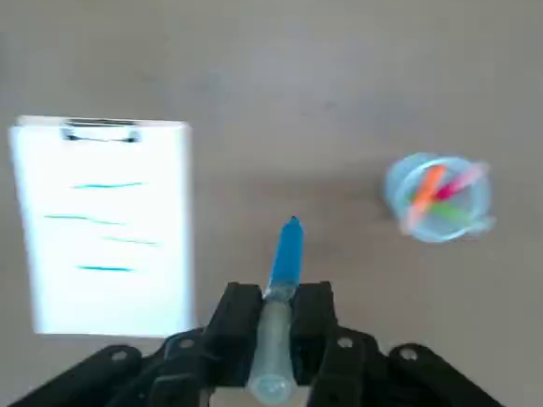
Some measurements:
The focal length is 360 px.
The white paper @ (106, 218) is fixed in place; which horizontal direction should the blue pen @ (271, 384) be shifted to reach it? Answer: Left.
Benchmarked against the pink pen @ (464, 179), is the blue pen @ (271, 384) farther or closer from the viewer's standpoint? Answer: Closer.
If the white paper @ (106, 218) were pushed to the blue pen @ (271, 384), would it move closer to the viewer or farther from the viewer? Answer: Closer.
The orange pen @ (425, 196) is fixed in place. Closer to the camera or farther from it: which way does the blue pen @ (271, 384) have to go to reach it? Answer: Farther.
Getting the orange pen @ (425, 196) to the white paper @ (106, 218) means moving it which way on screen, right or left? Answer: Left.
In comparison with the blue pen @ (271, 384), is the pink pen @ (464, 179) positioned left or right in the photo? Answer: Right.
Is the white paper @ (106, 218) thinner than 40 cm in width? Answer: Yes.
